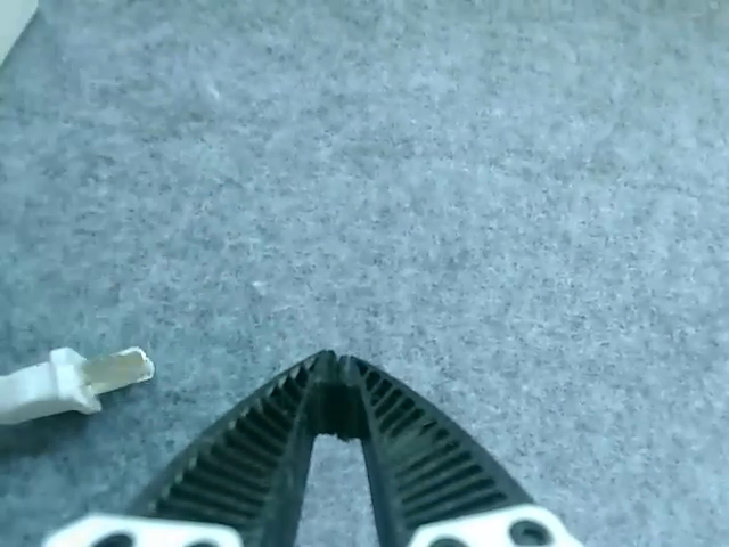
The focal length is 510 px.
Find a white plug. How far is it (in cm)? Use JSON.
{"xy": [57, 384], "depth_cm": 11.9}
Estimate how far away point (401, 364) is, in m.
0.16
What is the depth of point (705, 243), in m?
0.19
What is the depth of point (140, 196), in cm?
15.7
